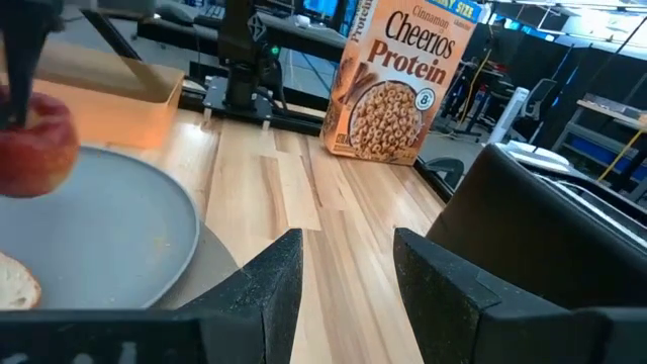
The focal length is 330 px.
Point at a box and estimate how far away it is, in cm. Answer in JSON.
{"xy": [409, 34], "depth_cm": 52.4}
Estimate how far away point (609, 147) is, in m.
3.485
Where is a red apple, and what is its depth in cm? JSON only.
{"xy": [38, 146], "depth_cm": 23.5}
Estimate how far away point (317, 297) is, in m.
0.308
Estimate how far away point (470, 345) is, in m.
0.066
